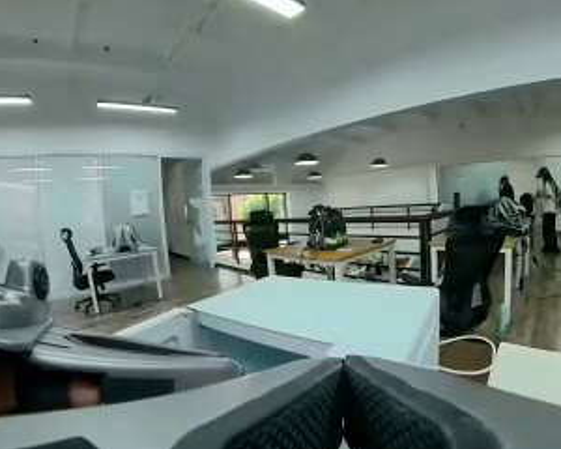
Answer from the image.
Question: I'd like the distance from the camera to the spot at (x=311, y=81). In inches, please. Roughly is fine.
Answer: Approximately 136in

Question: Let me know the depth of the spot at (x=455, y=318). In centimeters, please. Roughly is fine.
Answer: Approximately 140cm

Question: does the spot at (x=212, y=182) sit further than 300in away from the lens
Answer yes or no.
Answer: No

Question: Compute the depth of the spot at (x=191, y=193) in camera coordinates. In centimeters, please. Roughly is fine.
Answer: Approximately 582cm

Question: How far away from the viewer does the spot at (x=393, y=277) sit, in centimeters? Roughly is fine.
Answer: Approximately 266cm

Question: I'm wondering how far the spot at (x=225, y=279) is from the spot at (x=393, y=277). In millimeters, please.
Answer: Approximately 2899mm

